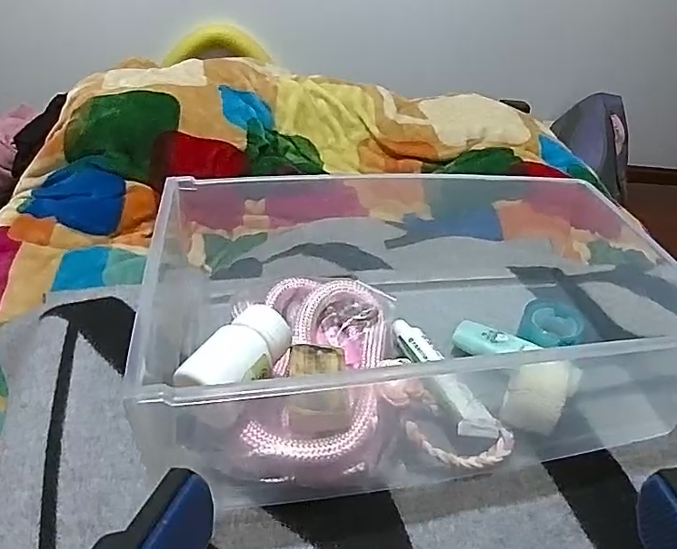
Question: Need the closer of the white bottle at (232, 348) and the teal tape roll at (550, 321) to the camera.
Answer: white bottle

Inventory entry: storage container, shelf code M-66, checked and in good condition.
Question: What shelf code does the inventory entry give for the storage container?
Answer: M-66

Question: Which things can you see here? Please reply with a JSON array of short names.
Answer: ["clear plastic bin", "white bottle", "pink cord", "white and green tube", "teal tube or bottle", "teal roll", "cream roll", "colourful blanket", "grey and black fabric"]

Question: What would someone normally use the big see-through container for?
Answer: Storing small items

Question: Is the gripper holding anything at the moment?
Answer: No, the blue-tipped jaws are open with nothing held between them.

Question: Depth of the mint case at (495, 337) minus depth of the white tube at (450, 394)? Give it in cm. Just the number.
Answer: 9.5

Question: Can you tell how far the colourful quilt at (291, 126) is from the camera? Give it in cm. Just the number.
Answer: 84.6

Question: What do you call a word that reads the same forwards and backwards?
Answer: A palindrome

